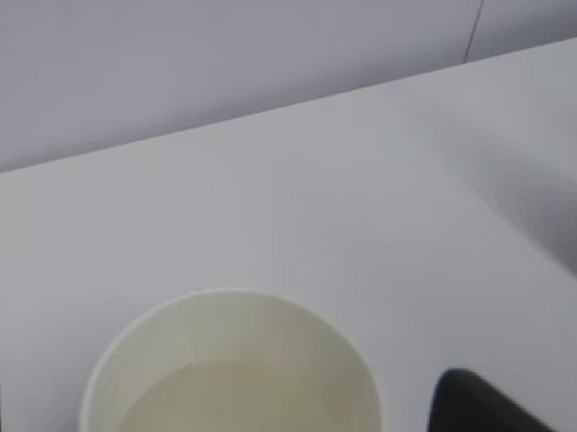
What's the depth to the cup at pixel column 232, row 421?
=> 22.1 centimeters.
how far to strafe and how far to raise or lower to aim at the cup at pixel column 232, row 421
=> 0.5 centimeters right and 6.9 centimeters down.
